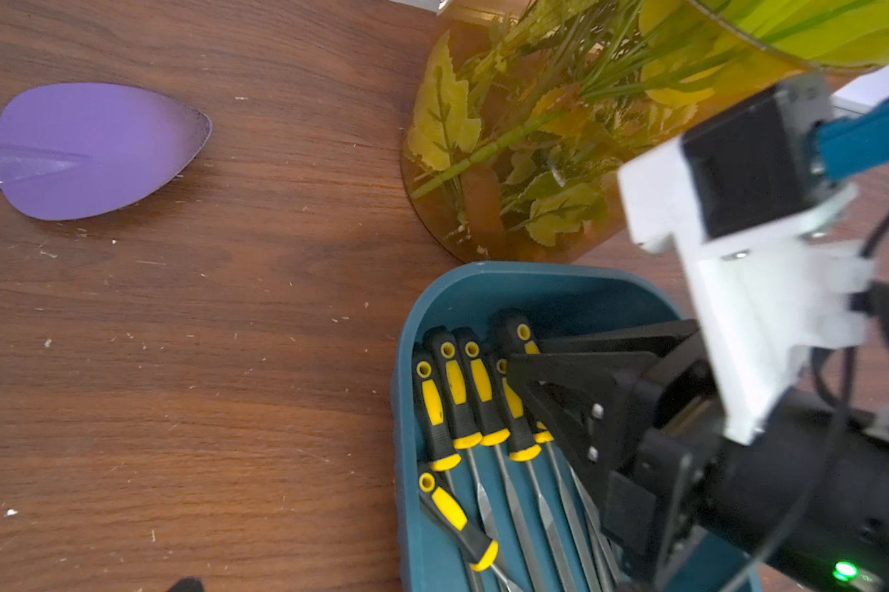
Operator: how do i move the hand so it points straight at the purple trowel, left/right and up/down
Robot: left 164 mm / up 78 mm
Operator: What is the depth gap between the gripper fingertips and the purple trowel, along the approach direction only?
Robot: 182 mm
